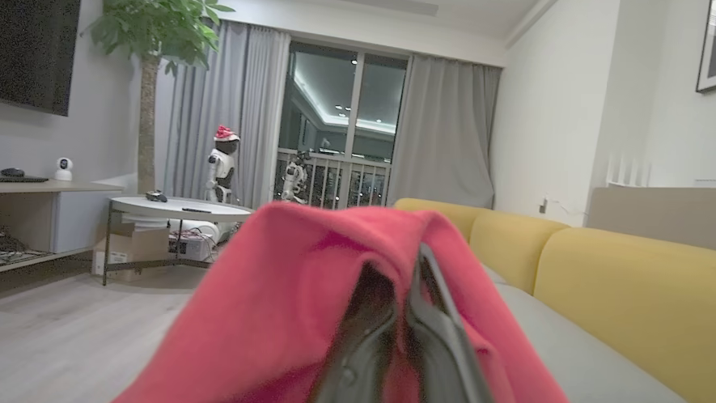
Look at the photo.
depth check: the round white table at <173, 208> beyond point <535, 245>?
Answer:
yep
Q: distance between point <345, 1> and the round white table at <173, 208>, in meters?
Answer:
2.643 m
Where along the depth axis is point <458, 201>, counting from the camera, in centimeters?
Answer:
368.1 cm
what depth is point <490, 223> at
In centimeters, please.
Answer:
251.4 cm
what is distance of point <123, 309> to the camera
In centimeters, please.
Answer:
198.0 cm
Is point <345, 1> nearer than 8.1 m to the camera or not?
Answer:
yep
